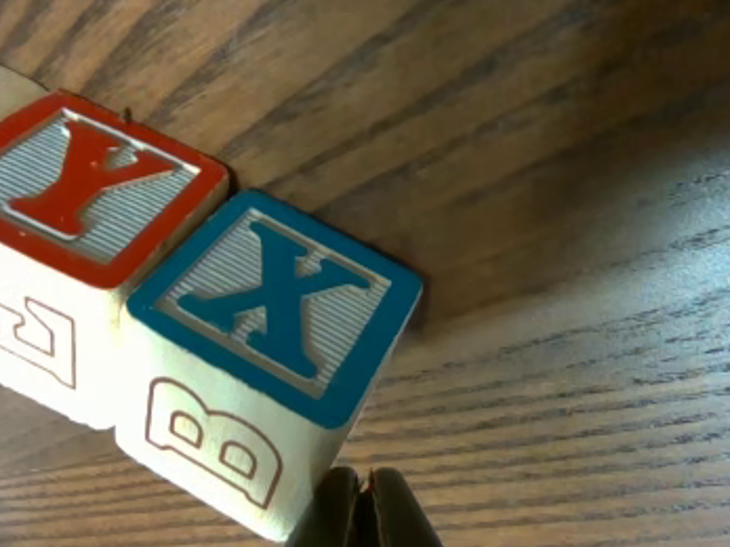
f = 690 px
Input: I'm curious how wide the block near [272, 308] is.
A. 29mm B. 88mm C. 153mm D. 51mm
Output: A
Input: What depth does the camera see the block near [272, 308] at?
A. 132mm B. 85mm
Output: B
